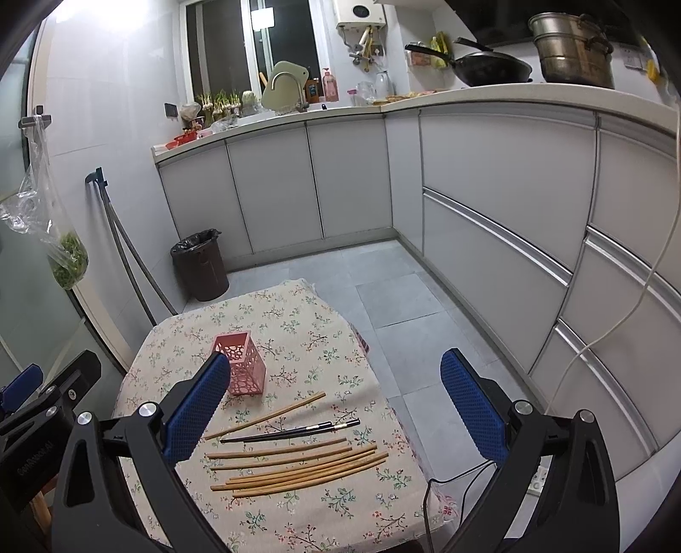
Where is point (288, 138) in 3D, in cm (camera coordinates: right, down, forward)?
(-22.9, -69.5, 112.7)

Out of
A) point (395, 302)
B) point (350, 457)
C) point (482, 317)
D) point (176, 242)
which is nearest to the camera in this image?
point (350, 457)

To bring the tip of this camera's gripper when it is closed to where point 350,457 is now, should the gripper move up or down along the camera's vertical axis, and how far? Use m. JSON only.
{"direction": "down", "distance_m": 0.227}

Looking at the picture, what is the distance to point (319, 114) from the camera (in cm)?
107.4

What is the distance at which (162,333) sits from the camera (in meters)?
0.625

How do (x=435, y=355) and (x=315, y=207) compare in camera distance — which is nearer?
(x=435, y=355)

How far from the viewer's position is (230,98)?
4.591ft

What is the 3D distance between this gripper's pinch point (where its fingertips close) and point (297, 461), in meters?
0.318

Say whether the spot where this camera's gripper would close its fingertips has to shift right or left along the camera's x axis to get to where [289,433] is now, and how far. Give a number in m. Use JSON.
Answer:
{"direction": "left", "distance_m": 0.077}

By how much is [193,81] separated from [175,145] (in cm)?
83.3

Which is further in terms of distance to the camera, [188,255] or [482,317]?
[188,255]

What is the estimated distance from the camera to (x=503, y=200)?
0.546 m

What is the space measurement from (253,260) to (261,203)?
0.337 metres

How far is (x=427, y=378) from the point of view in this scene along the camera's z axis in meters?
0.716

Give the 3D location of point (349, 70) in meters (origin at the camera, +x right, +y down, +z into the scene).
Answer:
(0.095, -1.453, 1.381)

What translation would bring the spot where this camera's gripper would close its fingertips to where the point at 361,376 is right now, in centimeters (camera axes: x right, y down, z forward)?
(4.5, 13.4, 31.4)

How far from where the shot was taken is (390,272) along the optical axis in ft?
4.049

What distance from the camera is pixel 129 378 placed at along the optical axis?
0.480 m

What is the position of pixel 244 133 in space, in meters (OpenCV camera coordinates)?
(-0.440, -0.713, 1.071)

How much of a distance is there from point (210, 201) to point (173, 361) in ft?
3.113

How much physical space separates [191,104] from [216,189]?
841 mm

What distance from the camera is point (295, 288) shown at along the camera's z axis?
2.369ft

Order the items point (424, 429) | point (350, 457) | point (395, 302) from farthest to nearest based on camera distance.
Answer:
point (395, 302) → point (424, 429) → point (350, 457)

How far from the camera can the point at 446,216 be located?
866 mm

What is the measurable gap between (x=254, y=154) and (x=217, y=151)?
0.191m

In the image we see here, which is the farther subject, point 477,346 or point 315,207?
point 315,207

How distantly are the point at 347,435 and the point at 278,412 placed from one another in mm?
126
